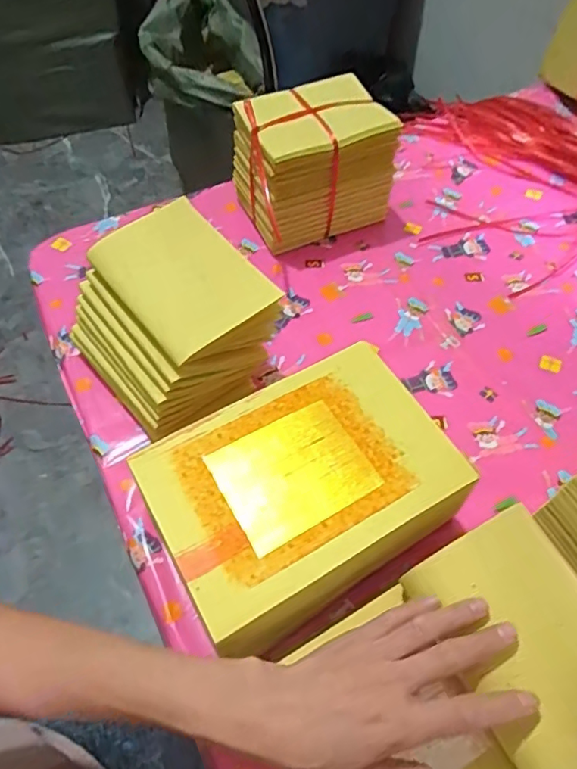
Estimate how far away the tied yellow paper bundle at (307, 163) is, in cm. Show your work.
Opposite edges: (317, 81), (317, 242)
Actual size ≈ 19.5 cm
Size in the image = 242 − 81 = 161 px
Focal length ≈ 550 px
Distance = focal length × actual size ÷ size in the image = 550 × 19.5 ÷ 161 = 66.6 cm
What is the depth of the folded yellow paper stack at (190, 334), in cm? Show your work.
Opposite edges: (111, 233), (245, 396)
Actual size ≈ 19.9 cm
Size in the image = √((245 − 111)² + (396 − 233)²) = 211 px
Distance = focal length × actual size ÷ size in the image = 550 × 19.9 ÷ 211 = 51.9 cm
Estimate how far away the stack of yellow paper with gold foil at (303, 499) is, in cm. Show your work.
Opposite edges: (177, 571), (448, 437)
Actual size ≈ 25.2 cm
Size in the image = √((448 − 177)² + (571 − 437)²) = 302 px
Distance = focal length × actual size ÷ size in the image = 550 × 25.2 ÷ 302 = 45.9 cm
